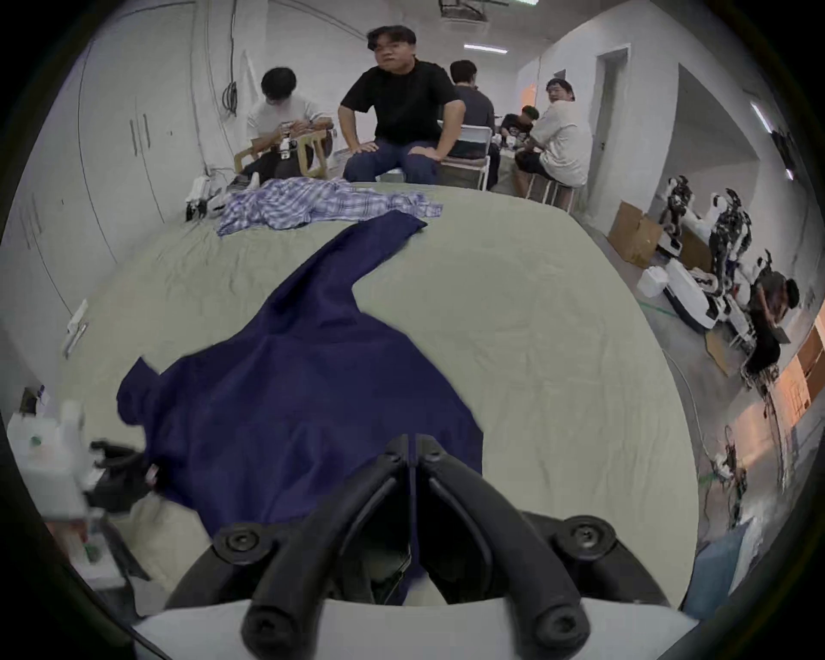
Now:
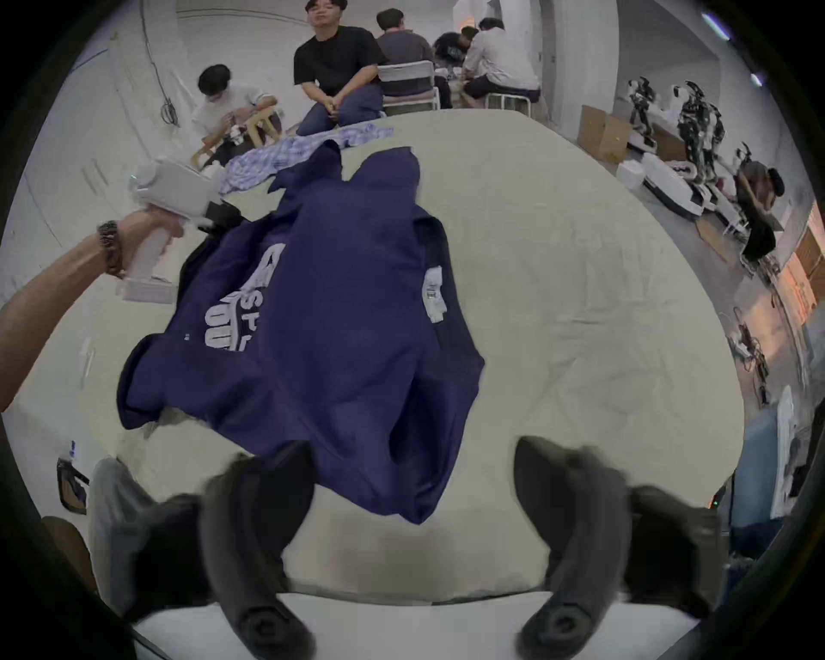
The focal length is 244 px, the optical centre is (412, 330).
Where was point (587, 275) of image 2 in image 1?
[596, 485]
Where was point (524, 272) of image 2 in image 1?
[542, 482]
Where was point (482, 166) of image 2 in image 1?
[531, 306]
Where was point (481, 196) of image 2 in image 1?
[524, 361]
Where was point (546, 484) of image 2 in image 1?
on the gripper
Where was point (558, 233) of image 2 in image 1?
[586, 429]
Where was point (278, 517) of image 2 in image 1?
on the gripper
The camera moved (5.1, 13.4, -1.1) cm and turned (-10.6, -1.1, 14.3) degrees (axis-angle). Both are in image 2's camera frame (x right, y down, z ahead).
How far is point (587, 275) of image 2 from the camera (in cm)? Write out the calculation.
Same point in image 1: (596, 485)
Lens distortion: too large to triangulate
Depth ≈ 20.6 cm
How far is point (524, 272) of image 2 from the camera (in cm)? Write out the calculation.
Same point in image 1: (542, 482)
Lens distortion: too large to triangulate
Depth ≈ 21.8 cm
